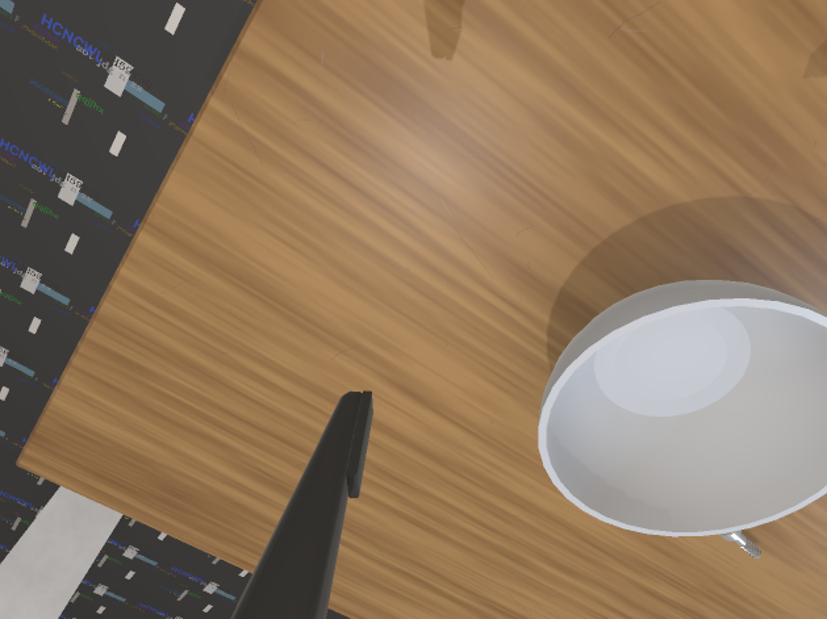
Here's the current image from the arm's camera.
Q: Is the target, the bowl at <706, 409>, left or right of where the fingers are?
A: Right.
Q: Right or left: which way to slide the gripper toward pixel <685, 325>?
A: Right.
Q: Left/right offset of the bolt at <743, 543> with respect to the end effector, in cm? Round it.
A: Right 12 cm.
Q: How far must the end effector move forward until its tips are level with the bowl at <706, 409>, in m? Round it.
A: Approximately 0.10 m.
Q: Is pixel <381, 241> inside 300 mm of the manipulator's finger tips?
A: Yes.
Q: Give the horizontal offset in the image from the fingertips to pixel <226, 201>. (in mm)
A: Left 123 mm.
